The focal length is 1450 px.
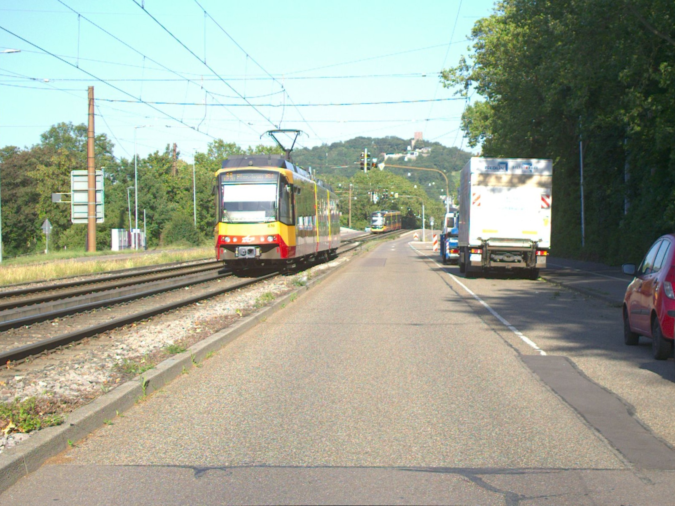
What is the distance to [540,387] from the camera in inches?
559

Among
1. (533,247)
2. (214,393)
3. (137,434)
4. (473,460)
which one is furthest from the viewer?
(533,247)

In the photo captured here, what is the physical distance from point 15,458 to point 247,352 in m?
9.09

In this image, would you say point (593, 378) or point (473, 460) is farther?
point (593, 378)

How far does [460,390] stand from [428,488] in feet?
17.4

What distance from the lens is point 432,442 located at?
10.3m

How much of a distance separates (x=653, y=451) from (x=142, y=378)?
5.24 m

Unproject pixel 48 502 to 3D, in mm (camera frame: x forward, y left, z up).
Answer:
(7985, 1594, -1370)

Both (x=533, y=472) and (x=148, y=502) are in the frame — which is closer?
(x=148, y=502)

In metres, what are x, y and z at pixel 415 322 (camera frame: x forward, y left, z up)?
(23.82, -1.29, -1.14)

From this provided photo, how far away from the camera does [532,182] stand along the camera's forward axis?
148 feet

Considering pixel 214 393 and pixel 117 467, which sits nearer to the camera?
pixel 117 467

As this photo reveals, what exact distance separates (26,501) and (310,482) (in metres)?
1.69

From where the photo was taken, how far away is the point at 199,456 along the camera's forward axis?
9.66 metres

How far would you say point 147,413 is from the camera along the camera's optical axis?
11805 mm

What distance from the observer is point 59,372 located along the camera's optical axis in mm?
14480

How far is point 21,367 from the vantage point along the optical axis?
49.3ft

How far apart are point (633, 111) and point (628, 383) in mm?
29661

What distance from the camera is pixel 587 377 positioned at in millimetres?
15220

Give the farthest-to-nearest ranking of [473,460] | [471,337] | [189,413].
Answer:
[471,337], [189,413], [473,460]

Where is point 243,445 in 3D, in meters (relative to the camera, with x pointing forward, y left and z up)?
(10.12, 0.66, -1.34)

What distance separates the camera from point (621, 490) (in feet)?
28.1

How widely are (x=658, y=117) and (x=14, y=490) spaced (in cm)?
4168
